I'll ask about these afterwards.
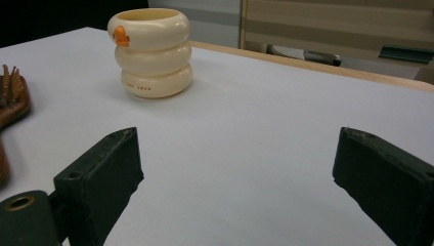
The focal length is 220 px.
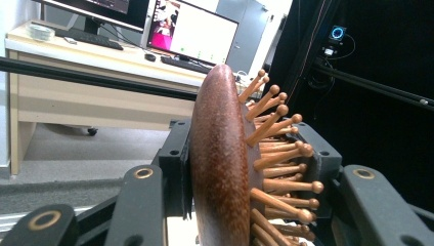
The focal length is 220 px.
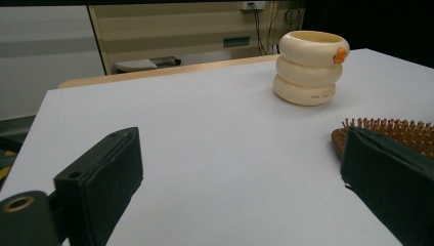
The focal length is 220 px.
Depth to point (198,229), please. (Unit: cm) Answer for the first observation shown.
That's 15.9 cm.

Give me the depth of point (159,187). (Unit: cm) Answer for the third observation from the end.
Its depth is about 18.8 cm.

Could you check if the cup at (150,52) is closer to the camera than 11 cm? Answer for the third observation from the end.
No.

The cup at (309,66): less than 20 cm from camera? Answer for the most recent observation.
No.

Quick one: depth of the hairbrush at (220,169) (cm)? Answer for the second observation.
Looks like 6.8 cm.

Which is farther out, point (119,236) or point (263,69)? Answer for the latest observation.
My answer is point (263,69).

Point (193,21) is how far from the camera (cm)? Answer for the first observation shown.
159.0 cm or so.

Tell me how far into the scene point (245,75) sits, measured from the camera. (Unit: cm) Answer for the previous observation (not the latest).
It's roughly 183.7 cm from the lens.

